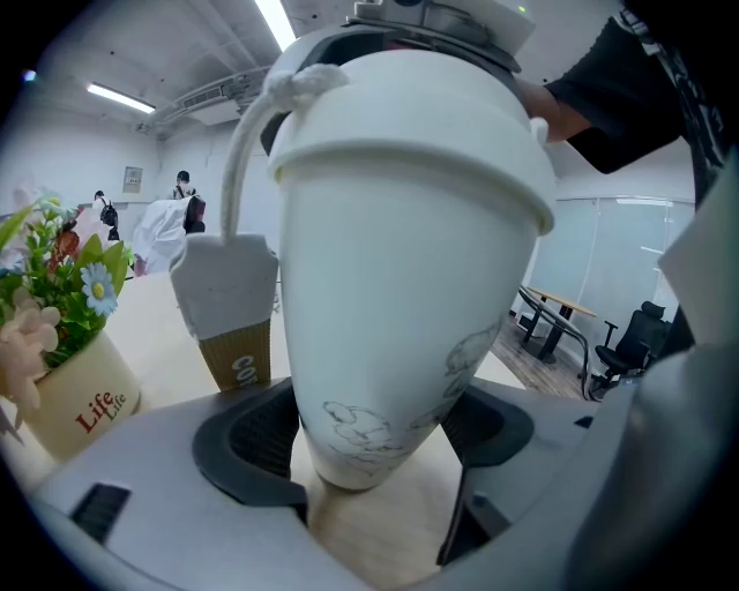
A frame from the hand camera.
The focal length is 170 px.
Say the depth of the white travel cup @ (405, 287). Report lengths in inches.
roughly 2.3 inches
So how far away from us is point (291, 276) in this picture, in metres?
roughly 0.073 metres
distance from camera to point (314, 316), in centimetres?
roughly 7.0 centimetres
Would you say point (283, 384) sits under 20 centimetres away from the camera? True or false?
true
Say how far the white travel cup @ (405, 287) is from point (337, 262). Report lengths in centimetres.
roughly 2.5 centimetres
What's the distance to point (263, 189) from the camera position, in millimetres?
roughly 2378 millimetres
